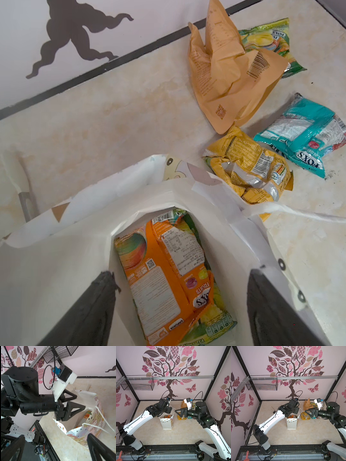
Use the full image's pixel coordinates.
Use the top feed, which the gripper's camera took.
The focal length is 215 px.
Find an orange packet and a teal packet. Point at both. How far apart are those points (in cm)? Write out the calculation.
Orange packet: at (167, 279), depth ~ 30.0 cm
Teal packet: at (304, 134), depth ~ 35.9 cm
Offset in the image plane ~ 29.7 cm
Depth offset = 35.9 - 30.0 = 5.9 cm
Total distance = sqrt(offset in the image plane**2 + depth offset**2) = sqrt(29.7**2 + 5.9**2) = 30.3 cm
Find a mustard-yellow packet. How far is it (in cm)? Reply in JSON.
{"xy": [250, 171], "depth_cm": 36.9}
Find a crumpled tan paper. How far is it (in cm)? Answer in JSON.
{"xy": [227, 75], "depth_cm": 39.7}
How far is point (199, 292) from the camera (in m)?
0.28
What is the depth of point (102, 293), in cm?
8.3
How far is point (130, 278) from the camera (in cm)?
31.4
